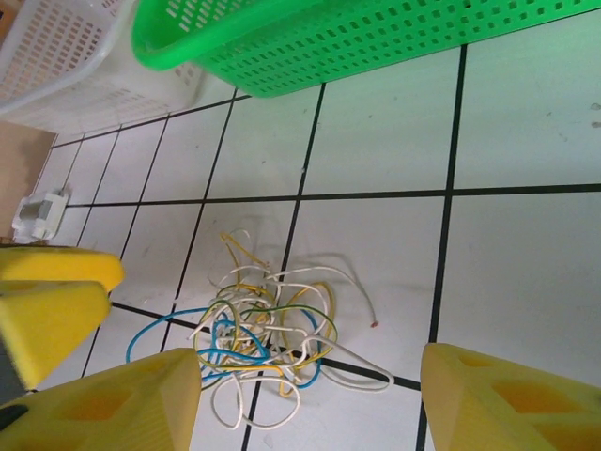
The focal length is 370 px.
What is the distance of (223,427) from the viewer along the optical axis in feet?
0.756

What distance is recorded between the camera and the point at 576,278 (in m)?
0.156

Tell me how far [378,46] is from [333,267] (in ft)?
0.444

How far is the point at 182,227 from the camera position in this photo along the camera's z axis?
0.320 metres

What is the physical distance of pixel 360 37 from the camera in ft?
0.697

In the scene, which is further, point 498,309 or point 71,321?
point 498,309

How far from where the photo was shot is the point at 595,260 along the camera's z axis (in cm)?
15.4

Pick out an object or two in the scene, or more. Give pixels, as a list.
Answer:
- cables (268,334)

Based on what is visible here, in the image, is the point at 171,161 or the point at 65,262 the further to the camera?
the point at 171,161

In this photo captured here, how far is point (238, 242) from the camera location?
0.276m

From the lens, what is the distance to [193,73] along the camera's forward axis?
361 millimetres

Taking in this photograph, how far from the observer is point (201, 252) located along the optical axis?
0.971 feet

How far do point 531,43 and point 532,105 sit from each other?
39 mm

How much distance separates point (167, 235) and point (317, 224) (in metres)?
0.157

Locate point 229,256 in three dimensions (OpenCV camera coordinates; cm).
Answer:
(-5.3, 2.0, 27.7)

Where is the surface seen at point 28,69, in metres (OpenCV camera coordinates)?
(-0.372, -0.218, 0.503)

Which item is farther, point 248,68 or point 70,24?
point 70,24

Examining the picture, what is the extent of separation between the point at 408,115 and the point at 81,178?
1.399 ft
